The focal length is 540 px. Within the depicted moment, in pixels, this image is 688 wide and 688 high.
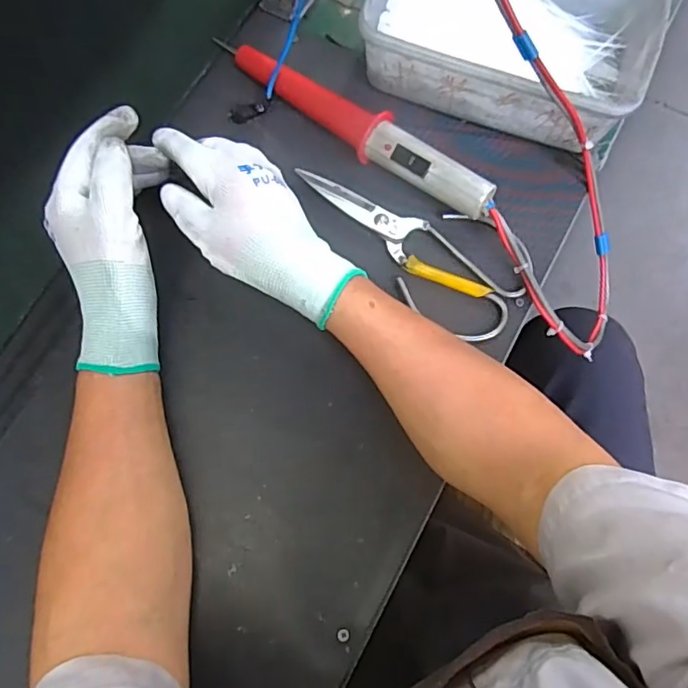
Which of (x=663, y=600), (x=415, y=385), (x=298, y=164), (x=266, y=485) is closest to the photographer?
(x=663, y=600)

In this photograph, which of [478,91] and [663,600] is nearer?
[663,600]

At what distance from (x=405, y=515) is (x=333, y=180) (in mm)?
269

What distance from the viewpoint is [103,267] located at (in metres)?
0.36

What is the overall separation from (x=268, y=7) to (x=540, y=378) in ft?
1.46

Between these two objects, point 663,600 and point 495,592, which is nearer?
point 663,600

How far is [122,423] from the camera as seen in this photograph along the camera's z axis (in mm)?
357

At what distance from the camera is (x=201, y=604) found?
371 mm

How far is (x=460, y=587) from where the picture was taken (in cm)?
49.6

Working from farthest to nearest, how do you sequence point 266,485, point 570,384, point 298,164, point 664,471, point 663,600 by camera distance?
1. point 664,471
2. point 570,384
3. point 298,164
4. point 266,485
5. point 663,600

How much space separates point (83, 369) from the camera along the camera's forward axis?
1.184 ft

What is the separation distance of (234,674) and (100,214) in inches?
12.34

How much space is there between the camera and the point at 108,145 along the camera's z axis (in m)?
0.37

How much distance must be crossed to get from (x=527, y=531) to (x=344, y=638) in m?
0.14

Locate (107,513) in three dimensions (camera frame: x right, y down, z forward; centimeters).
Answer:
(-14.5, 10.4, 33.4)

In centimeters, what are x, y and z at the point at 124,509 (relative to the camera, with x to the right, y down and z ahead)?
(-13.6, 10.2, 33.7)

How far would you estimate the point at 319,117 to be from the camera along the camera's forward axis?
0.45m

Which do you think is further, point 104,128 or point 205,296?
point 205,296

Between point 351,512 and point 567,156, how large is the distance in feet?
1.12

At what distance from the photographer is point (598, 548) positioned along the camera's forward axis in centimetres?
27.4

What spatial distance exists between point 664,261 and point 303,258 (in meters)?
1.11

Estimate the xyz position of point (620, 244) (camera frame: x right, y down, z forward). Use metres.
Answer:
(0.621, -0.223, 1.219)

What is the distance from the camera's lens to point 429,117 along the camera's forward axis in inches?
18.72
